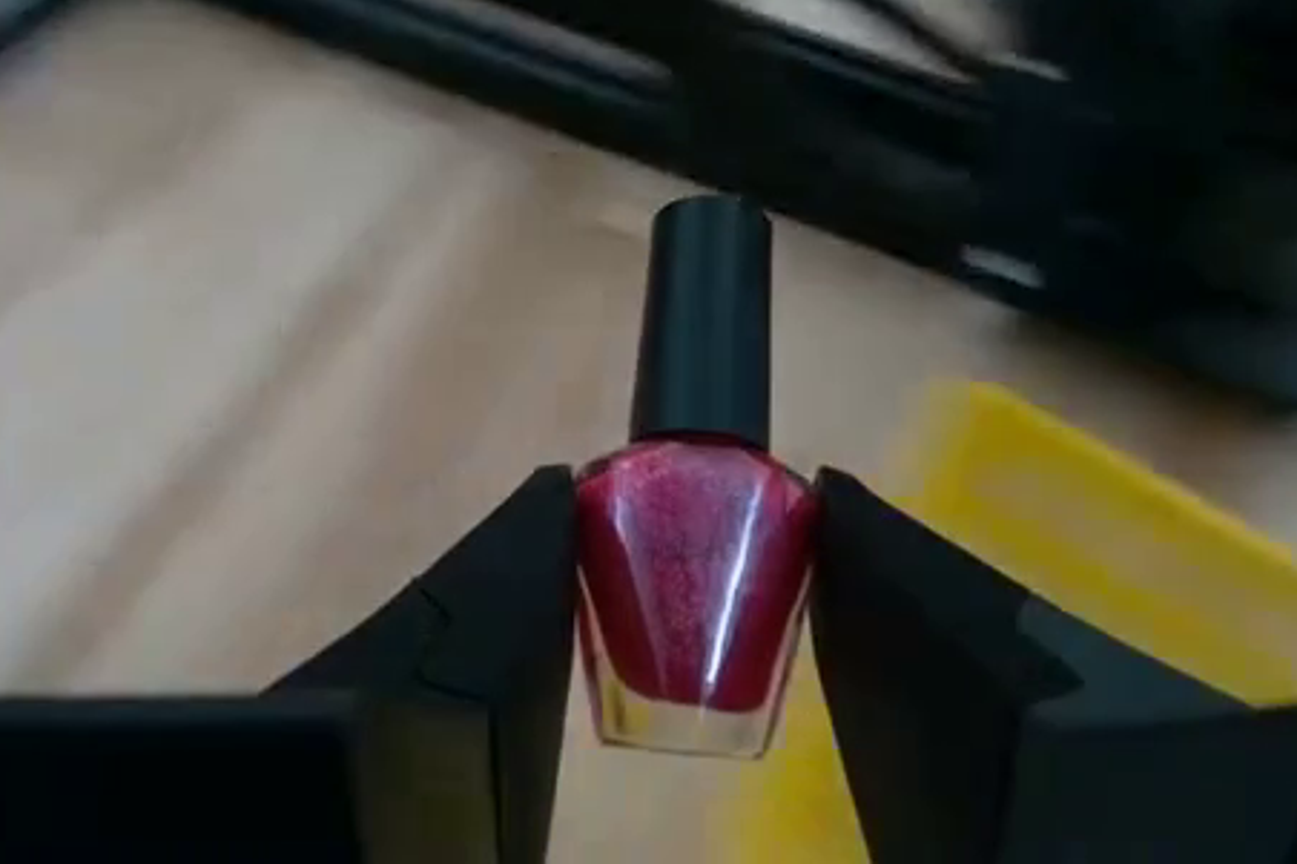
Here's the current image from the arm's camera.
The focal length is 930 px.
Question: Ignore everything else; how wide is the black cap, in inches?
Answer: about 0.6 inches

Question: Please report the distance between the lens and the black cap. Use inches.
Answer: about 4.2 inches

Question: Find the distance between the red glitter nail polish bottle and the camera. Use inches.
Answer: about 3.6 inches

